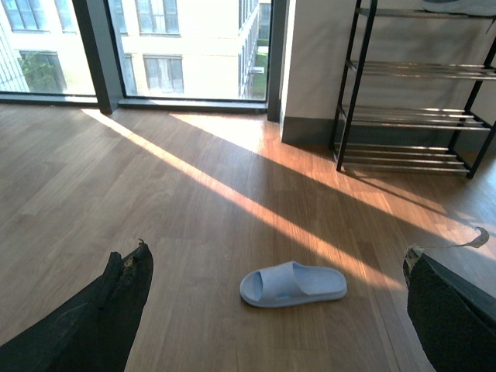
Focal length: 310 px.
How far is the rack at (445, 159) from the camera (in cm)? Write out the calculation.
Real span ≈ 50.9 cm
Edges: (341, 83), (474, 102)
Span in the image = √((474 - 341)² + (102 - 83)²) = 134 px
Depth = focal length · real span / span in the image = 310 · 50.9 / 134 = 117.8 cm
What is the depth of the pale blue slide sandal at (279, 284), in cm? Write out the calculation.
Real span ≈ 23.1 cm
Edges: (240, 290), (343, 276)
Span in the image = √((343 - 240)² + (290 - 276)²) = 104 px
Depth = focal length · real span / span in the image = 310 · 23.1 / 104 = 68.9 cm
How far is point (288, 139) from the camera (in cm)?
130.2
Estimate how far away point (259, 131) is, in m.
1.419
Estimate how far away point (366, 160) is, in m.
1.200
